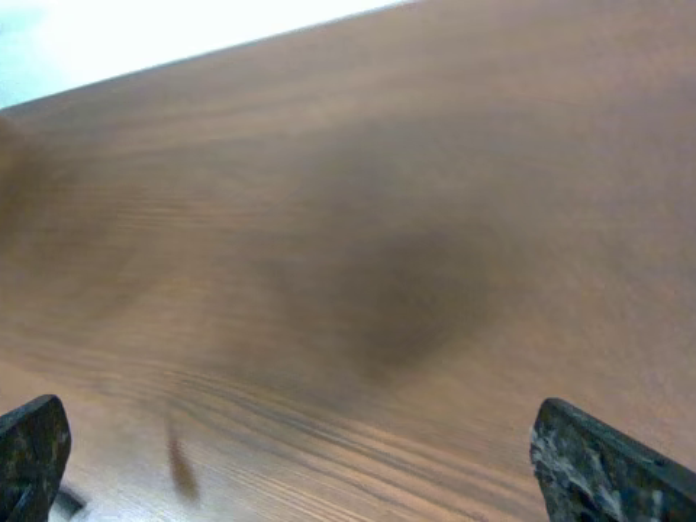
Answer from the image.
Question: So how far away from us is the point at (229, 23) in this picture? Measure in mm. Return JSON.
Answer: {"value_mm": 539}

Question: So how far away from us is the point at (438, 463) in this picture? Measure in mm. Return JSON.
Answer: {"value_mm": 275}

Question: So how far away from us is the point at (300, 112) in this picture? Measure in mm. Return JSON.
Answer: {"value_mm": 465}

